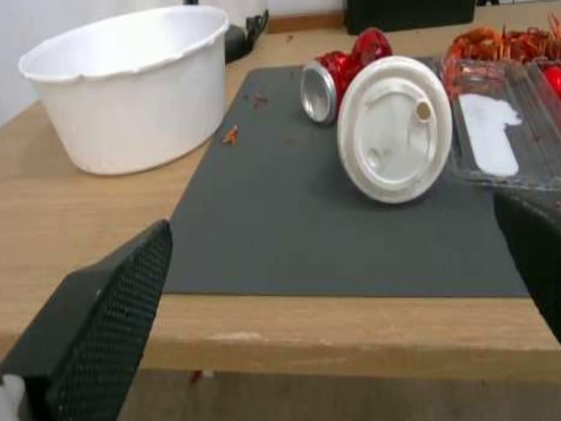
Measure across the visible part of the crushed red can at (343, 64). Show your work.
Actual span ≈ 13.7 cm
Opposite edges: (304, 110), (375, 28)
Apparent span = √((375 − 304)² + (110 − 28)²) = 108 px
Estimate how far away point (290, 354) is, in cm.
24.7
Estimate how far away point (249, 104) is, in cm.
52.5
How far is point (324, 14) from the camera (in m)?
0.77
